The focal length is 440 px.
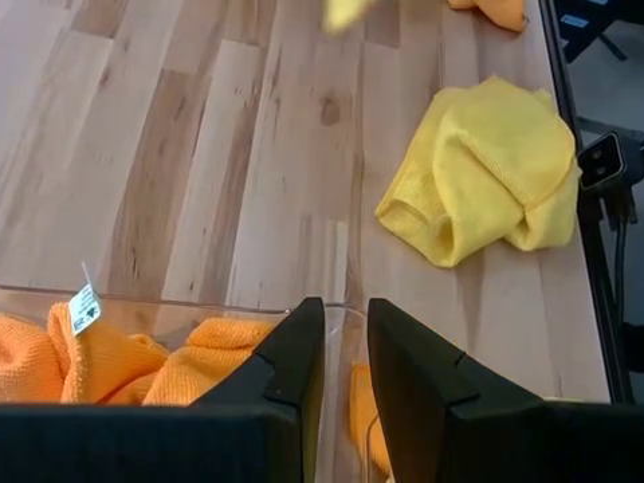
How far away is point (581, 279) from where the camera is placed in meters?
0.395

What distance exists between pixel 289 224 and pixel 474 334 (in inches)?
6.77

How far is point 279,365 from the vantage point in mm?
69

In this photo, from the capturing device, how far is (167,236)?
31.8cm

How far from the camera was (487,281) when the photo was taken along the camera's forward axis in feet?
1.218

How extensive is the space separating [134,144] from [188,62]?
0.097 m

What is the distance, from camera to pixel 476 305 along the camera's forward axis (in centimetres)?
36.0

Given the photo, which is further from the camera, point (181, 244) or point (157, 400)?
point (181, 244)

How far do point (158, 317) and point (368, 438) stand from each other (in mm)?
164

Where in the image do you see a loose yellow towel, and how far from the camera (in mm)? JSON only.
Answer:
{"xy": [486, 168], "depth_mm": 367}

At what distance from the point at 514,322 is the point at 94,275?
1.072 feet

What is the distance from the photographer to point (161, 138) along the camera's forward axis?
34.8 cm

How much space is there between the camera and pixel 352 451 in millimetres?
292

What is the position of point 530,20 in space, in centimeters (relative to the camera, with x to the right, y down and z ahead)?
(25.0, -26.5, 52.5)

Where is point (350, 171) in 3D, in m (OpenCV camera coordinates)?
(0.025, -0.061, 0.380)

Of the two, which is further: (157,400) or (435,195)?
(435,195)

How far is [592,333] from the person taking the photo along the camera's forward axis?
377 millimetres

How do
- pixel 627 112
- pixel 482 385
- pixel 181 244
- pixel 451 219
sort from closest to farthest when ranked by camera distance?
1. pixel 482 385
2. pixel 181 244
3. pixel 451 219
4. pixel 627 112
